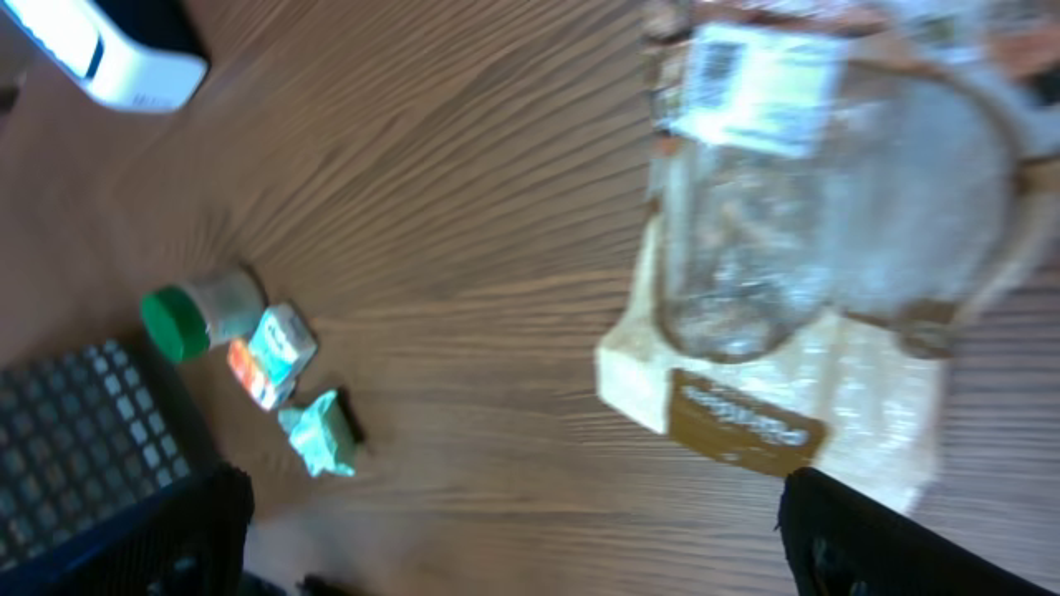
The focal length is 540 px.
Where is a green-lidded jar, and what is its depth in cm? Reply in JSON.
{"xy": [204, 312], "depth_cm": 47.0}
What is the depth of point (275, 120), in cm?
40.5
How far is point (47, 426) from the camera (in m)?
0.625
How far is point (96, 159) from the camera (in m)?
0.642
